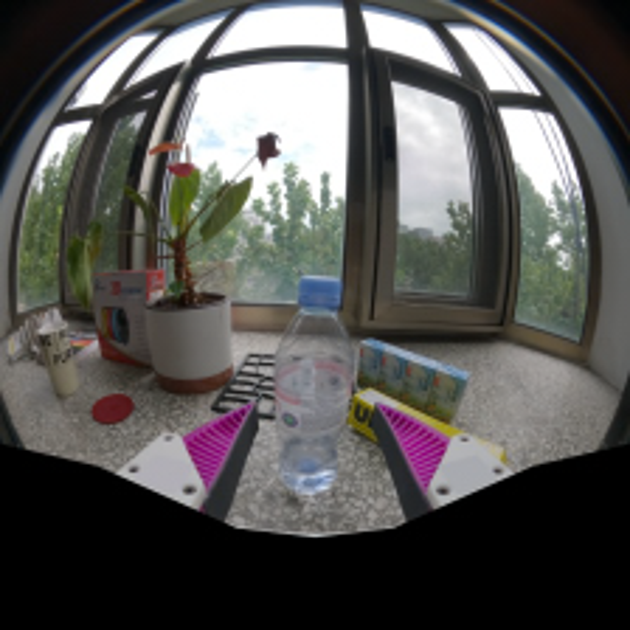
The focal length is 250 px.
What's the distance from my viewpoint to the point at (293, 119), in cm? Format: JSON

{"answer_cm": 62.8}

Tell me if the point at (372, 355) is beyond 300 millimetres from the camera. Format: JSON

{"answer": true}

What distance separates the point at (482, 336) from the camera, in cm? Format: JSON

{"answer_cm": 77.8}

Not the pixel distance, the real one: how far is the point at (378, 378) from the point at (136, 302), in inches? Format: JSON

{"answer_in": 19.4}

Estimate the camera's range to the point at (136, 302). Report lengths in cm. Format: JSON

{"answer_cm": 40.2}

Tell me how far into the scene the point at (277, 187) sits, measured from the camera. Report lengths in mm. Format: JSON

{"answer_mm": 691}

